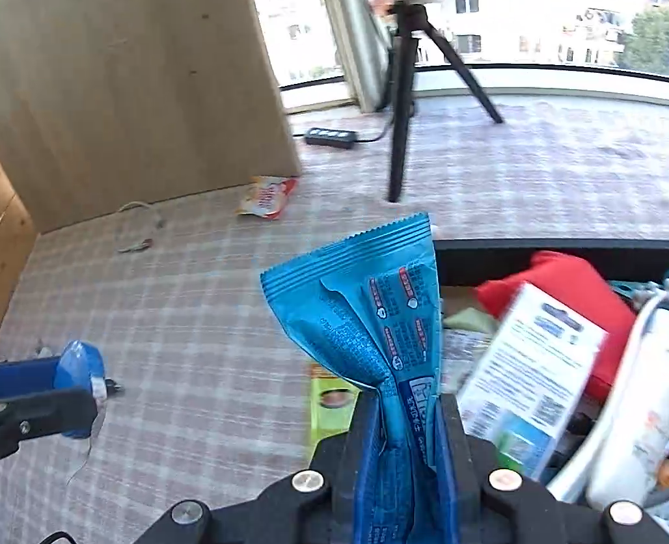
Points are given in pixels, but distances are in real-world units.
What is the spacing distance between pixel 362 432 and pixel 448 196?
1.199ft

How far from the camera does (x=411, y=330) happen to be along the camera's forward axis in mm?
113

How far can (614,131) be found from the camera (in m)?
0.415

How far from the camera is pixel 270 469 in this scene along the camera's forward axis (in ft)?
1.040

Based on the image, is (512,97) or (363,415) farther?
(512,97)

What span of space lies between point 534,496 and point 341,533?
39 millimetres

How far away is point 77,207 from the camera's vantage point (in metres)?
0.635

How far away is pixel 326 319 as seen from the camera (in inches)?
4.40

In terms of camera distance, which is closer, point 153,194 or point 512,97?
point 512,97

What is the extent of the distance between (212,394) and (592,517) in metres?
0.373

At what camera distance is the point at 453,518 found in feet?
0.213

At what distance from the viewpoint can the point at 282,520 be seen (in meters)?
0.066

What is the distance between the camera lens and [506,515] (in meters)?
0.062

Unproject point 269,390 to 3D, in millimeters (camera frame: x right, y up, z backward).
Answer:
(-63, -109, -361)

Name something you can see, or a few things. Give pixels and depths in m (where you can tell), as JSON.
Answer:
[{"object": "blue snack packet", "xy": [379, 336], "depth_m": 0.112}, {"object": "tripod", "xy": [401, 105]}]

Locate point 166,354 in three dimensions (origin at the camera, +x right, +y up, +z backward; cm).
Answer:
(-19.5, -9.0, -42.5)

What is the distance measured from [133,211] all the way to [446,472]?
26.05 inches
